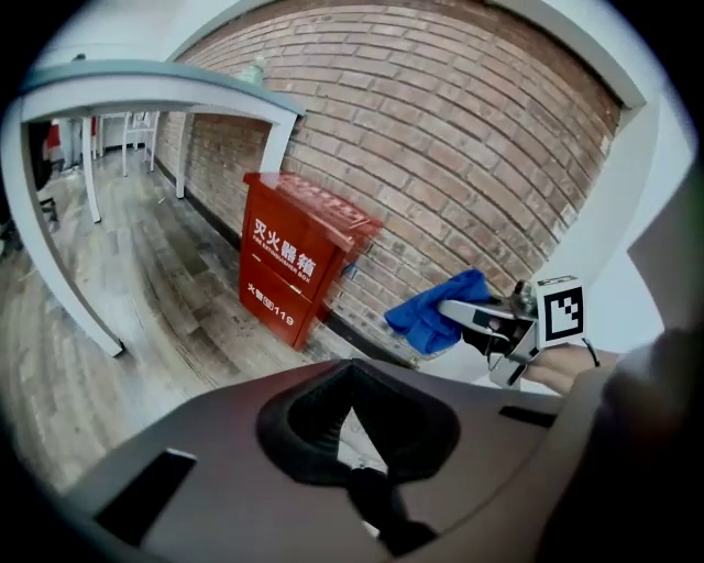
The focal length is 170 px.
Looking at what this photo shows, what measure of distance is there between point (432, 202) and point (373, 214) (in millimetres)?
182

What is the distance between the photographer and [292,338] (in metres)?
0.584

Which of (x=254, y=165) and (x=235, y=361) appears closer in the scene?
(x=235, y=361)

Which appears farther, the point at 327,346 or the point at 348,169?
the point at 327,346

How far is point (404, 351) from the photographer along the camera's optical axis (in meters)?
0.687

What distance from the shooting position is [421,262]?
0.505m

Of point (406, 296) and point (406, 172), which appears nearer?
point (406, 172)

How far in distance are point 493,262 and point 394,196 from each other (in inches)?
14.15

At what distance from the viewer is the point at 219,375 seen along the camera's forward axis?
17.10 inches

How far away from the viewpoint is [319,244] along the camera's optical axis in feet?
1.146

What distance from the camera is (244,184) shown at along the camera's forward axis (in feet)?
2.162

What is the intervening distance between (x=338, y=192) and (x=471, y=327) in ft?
1.718

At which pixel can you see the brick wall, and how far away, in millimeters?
(461, 144), 318 millimeters

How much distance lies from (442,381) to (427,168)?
1.654 ft

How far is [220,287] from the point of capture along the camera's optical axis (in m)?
0.661

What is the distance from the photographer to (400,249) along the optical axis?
20.28 inches

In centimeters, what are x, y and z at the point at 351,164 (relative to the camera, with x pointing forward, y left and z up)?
(45.8, 0.0, 36.3)

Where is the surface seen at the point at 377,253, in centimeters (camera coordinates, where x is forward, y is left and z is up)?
(55.3, -8.9, 9.1)
